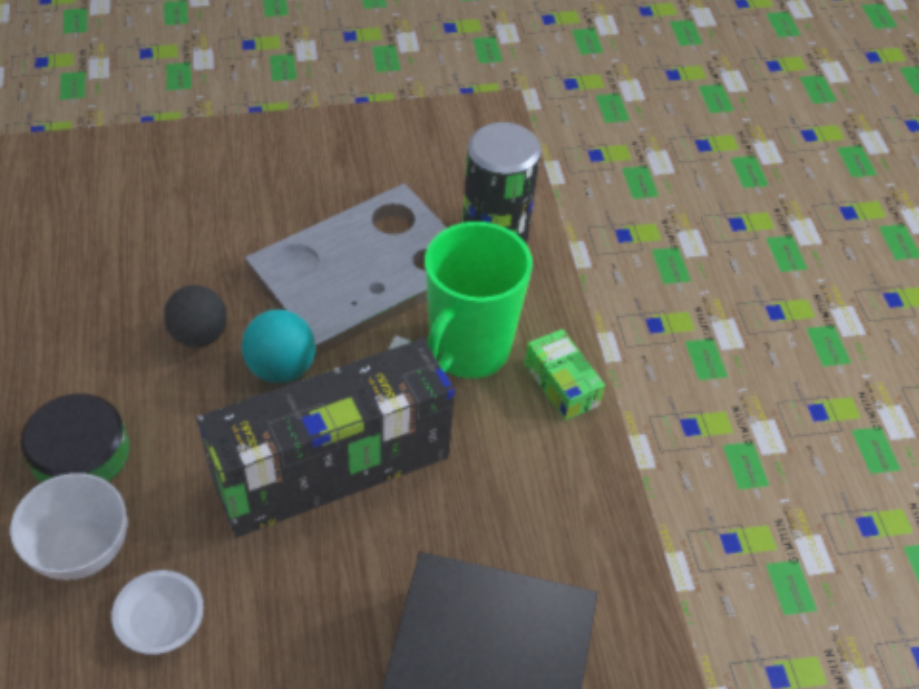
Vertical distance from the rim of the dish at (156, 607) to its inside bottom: 1.1 cm
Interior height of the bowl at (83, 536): 4.0 cm
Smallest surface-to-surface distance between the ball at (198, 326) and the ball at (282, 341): 2.6 cm
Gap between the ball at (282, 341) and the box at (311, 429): 5.8 cm
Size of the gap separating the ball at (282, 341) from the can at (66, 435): 11.7 cm
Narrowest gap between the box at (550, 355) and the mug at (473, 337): 1.4 cm
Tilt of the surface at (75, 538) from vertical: 90 degrees
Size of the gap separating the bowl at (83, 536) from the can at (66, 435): 0.8 cm
